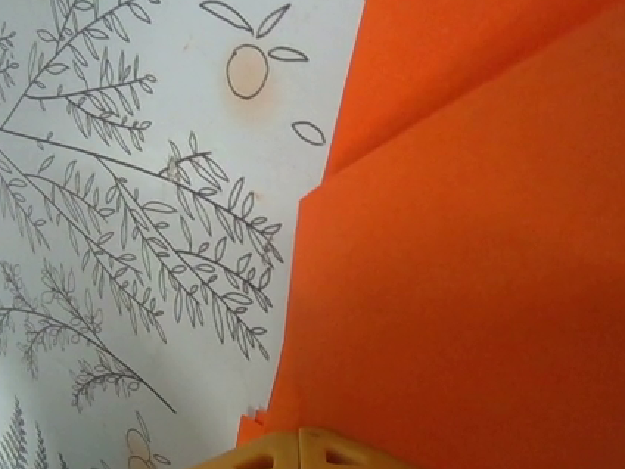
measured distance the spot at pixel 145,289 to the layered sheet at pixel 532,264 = 3.1 inches.
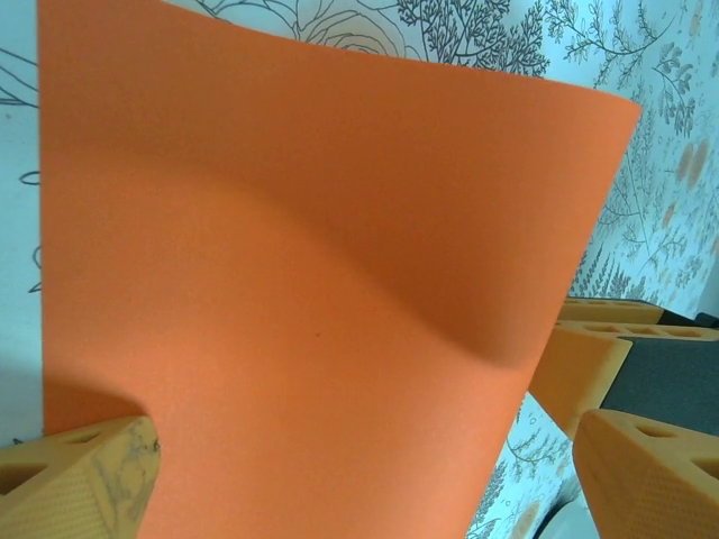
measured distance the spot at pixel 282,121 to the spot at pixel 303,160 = 0.4 inches.
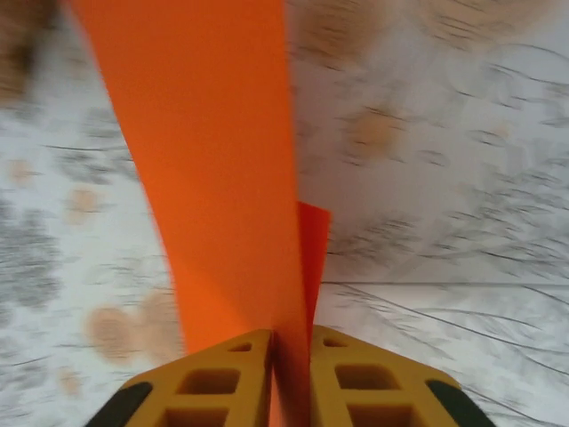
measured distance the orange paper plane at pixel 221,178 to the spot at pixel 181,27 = 2.2 inches.
